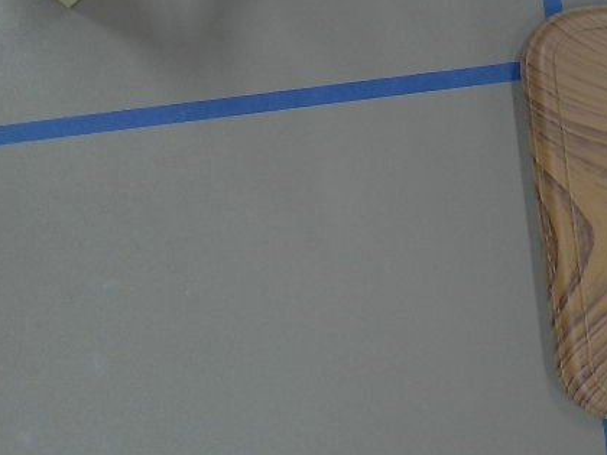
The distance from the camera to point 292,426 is 353mm.
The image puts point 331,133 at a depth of 353mm.
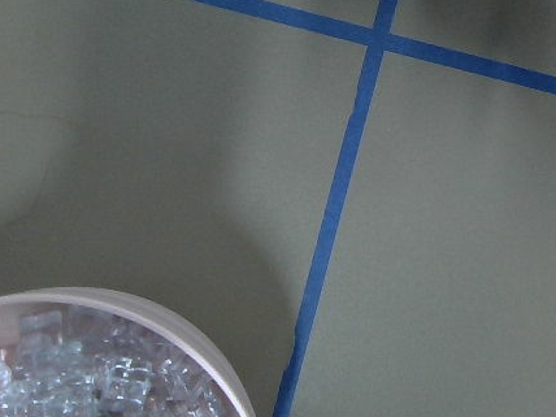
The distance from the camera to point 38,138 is 362mm.
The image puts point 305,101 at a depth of 349mm.
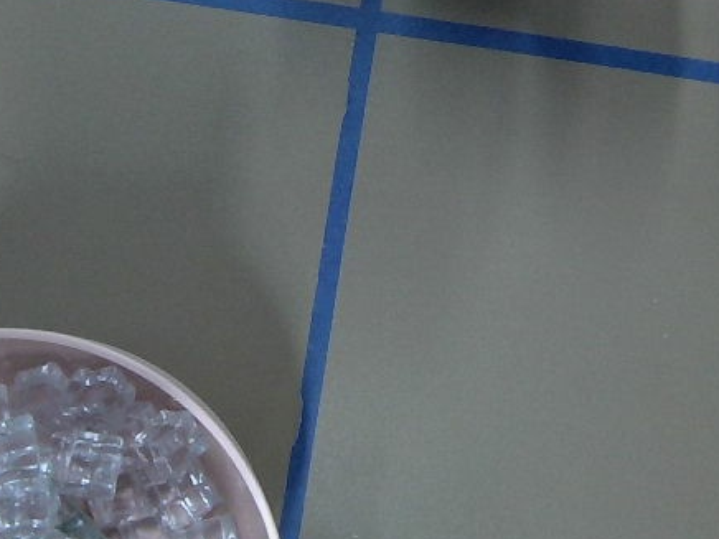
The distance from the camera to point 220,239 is 363mm.
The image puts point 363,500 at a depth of 373mm.
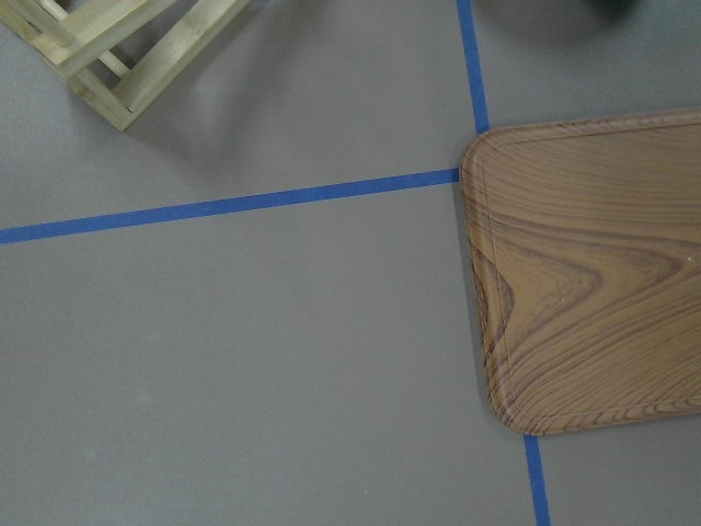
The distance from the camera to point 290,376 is 354mm.
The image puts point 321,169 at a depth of 362mm.
